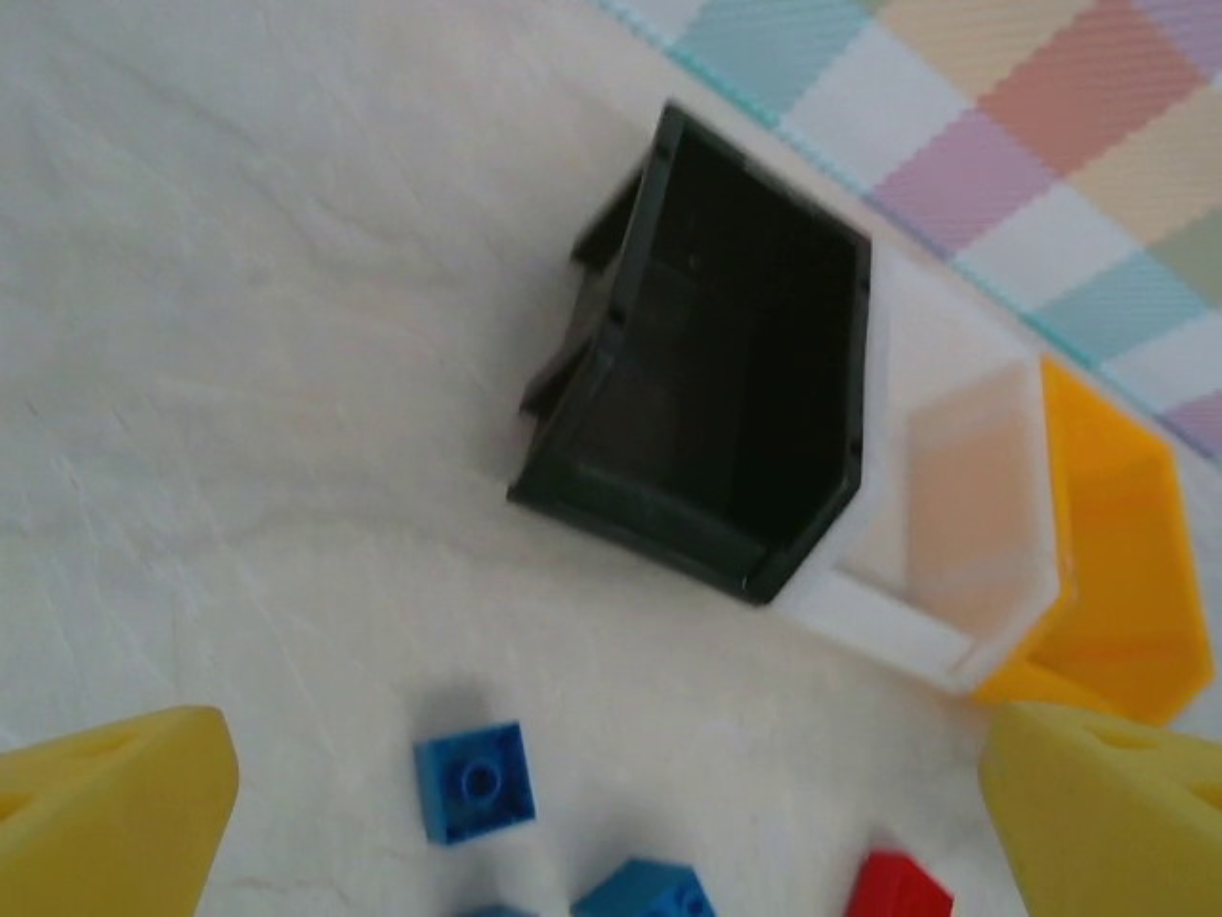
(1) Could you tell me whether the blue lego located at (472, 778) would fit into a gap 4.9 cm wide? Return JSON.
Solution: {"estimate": true}
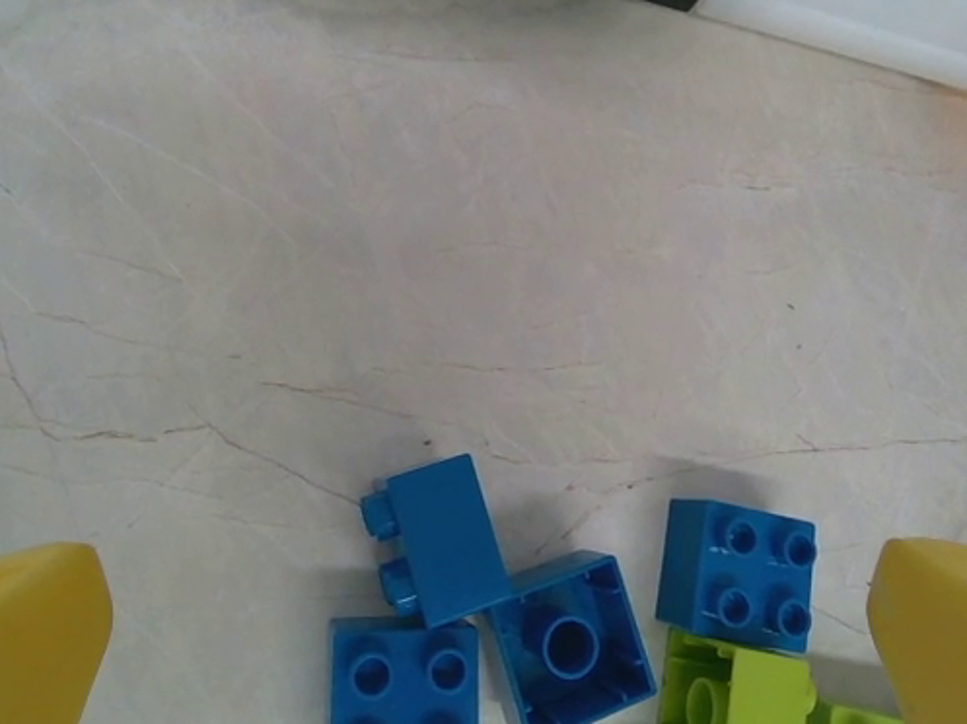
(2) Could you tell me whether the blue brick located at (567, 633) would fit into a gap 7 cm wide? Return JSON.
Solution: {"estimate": true}
